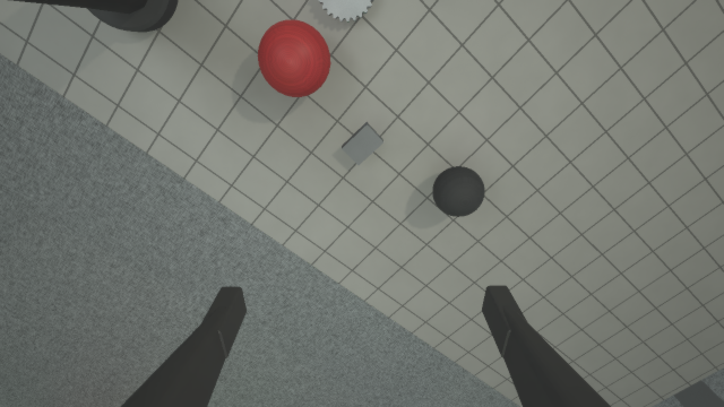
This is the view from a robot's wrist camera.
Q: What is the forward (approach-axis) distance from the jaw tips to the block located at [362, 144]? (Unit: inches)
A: 9.9 in.
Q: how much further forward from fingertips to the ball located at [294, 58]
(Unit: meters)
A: 0.204 m.
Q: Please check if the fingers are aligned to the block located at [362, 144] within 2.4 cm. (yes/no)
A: Yes.
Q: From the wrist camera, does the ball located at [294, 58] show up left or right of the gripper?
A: Left.
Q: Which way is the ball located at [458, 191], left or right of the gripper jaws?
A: Right.
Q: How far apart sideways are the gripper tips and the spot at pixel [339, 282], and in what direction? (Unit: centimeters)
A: Left by 3.2 cm.
